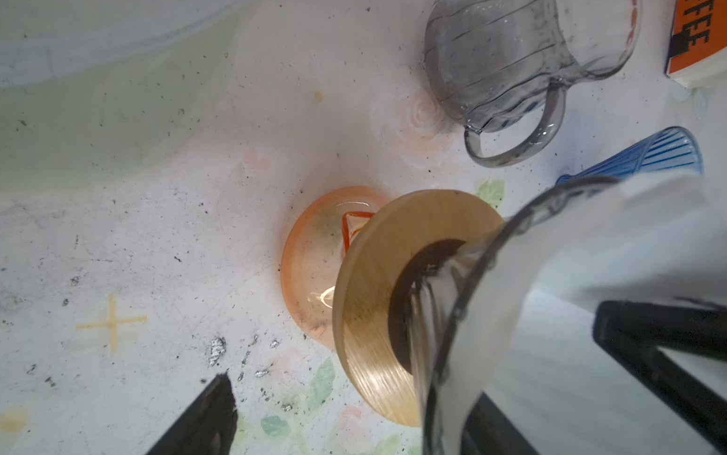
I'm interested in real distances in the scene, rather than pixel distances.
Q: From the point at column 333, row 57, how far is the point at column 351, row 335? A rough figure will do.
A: Looks like 17 cm.
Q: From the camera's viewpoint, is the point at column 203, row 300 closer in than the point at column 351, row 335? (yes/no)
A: no
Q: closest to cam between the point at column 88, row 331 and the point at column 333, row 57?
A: The closer one is the point at column 88, row 331.
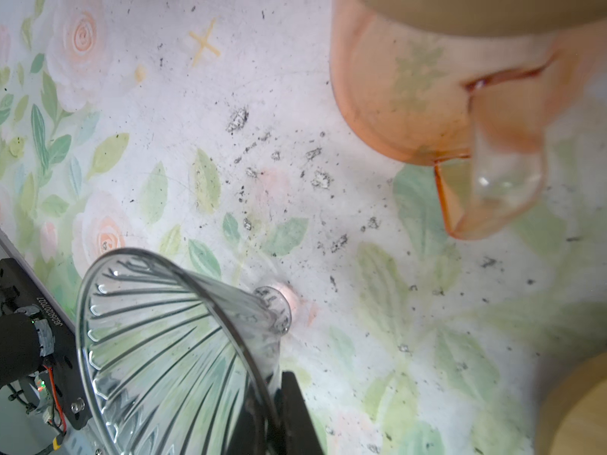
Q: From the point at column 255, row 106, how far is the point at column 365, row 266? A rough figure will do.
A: Looks like 12 cm.
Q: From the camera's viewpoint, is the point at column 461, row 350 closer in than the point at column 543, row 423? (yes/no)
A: no
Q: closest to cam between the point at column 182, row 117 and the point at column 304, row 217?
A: The closer one is the point at column 304, row 217.
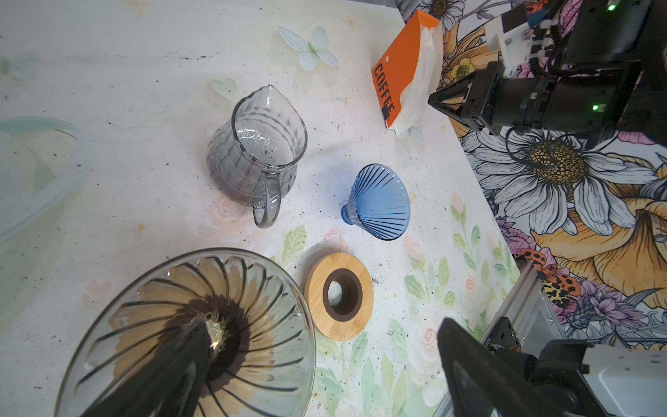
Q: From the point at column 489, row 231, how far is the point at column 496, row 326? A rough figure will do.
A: Looks like 19 cm.
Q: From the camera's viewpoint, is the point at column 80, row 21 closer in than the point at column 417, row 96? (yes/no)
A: yes
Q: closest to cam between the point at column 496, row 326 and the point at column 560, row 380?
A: The closer one is the point at column 560, row 380.
